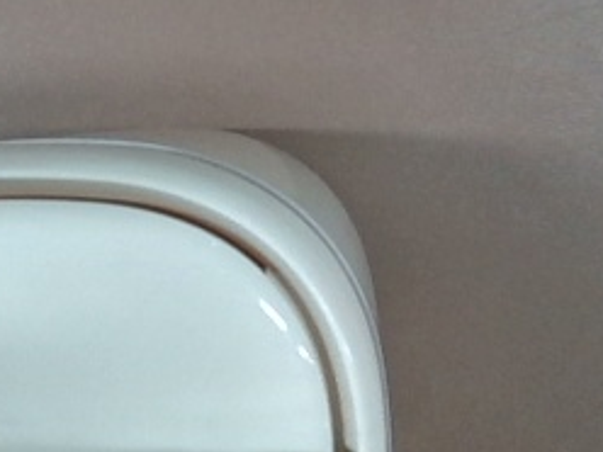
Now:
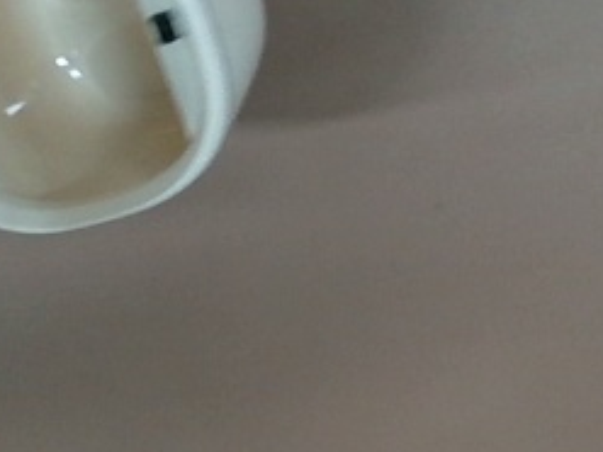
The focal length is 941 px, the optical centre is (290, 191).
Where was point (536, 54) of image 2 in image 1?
out of view
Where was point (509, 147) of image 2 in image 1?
out of view
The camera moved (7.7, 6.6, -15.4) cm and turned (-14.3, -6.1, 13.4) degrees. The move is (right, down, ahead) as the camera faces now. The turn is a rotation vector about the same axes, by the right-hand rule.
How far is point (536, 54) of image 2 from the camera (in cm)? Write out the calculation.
In image 1: out of view, so can't triangulate
Depth by eye ≈ 45.2 cm
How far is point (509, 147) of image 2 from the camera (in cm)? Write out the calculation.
In image 1: out of view, so can't triangulate
Depth by eye ≈ 47.2 cm
